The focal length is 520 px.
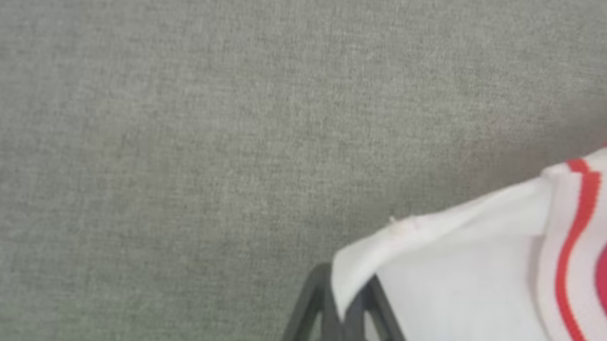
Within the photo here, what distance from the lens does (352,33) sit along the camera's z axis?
0.687ft

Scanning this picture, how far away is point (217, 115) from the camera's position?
7.27 inches

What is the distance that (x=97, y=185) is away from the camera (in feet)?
0.557

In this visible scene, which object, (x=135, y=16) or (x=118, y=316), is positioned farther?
(x=135, y=16)

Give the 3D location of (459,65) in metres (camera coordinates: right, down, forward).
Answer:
(0.062, -0.042, 0.203)

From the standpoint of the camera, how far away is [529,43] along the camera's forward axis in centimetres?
21.2

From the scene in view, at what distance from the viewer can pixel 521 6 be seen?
0.225 metres

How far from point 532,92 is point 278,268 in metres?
0.122

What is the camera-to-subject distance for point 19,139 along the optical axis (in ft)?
0.591

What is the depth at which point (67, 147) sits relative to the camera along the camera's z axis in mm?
178

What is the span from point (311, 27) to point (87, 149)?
0.095m

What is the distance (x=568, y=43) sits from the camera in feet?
0.704

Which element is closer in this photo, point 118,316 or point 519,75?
point 118,316

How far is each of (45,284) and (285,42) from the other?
0.389ft

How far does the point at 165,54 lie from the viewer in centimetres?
20.0

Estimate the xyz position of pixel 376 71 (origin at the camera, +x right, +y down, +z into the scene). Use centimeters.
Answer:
(2.8, -3.8, 19.9)

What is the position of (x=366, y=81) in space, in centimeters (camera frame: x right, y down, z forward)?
(2.4, -3.4, 19.6)

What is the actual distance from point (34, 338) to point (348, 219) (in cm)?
9.7
